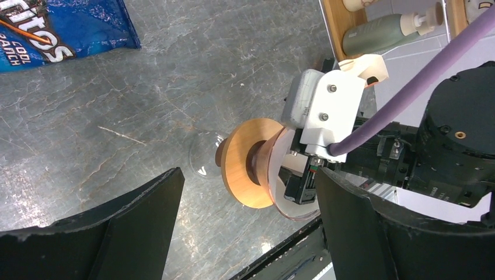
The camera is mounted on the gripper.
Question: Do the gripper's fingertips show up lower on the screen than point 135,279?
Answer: No.

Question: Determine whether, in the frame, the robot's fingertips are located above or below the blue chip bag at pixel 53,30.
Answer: In the frame, the robot's fingertips are below the blue chip bag at pixel 53,30.

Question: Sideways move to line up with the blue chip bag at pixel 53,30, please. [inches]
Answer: Roughly 9 inches to the left.

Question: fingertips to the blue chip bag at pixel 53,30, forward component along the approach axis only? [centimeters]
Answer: Approximately 21 centimeters.

